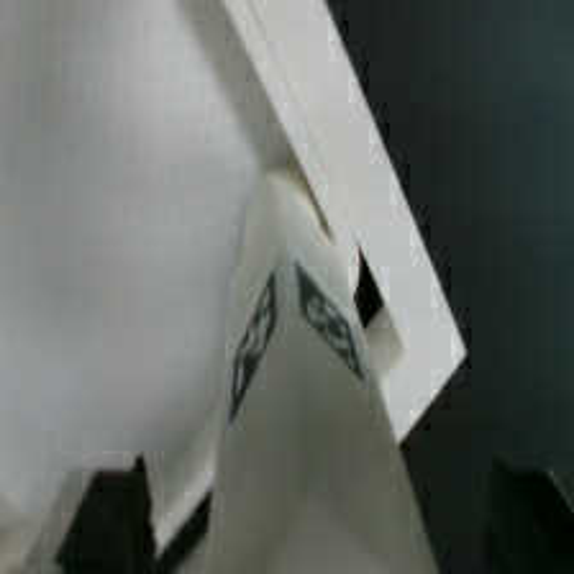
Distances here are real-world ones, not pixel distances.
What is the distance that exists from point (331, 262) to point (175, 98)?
0.08 m

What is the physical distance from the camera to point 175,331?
0.632 ft

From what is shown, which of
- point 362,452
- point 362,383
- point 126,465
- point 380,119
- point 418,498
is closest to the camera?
point 362,452

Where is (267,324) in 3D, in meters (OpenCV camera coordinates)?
(-0.006, 0.006, 0.099)

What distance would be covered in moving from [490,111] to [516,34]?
0.067 ft

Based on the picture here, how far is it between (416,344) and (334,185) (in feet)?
0.18

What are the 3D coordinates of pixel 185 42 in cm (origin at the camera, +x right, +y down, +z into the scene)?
(-4.3, -5.6, 16.7)

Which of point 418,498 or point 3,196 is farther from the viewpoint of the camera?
point 418,498

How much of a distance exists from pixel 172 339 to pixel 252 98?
0.244 ft

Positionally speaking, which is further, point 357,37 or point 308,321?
point 357,37

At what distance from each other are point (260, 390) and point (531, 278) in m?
0.17

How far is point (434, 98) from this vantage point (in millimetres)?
182

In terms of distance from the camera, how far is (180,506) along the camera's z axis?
18.3 cm

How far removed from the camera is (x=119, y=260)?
18.4cm

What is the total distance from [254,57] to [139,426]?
0.12 metres

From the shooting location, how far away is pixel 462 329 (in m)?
0.21

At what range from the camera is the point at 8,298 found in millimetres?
183

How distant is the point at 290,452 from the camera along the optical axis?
0.07m

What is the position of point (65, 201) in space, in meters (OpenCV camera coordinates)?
(-0.098, -0.020, 0.176)

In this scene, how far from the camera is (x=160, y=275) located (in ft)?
0.61

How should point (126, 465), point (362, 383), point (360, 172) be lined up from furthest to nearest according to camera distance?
point (126, 465) > point (360, 172) > point (362, 383)

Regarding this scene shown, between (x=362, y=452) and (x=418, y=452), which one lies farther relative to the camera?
(x=418, y=452)

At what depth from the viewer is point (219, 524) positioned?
8.2 cm
